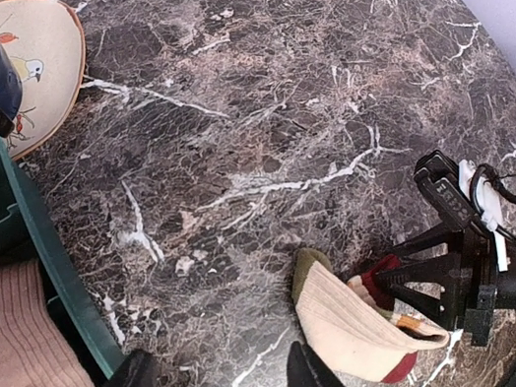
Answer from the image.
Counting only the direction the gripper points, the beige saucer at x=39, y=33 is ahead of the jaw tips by 25.4 centimetres.
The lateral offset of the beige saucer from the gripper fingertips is 17.4 centimetres left.
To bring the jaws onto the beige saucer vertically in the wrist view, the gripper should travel 10.5 centimetres up.
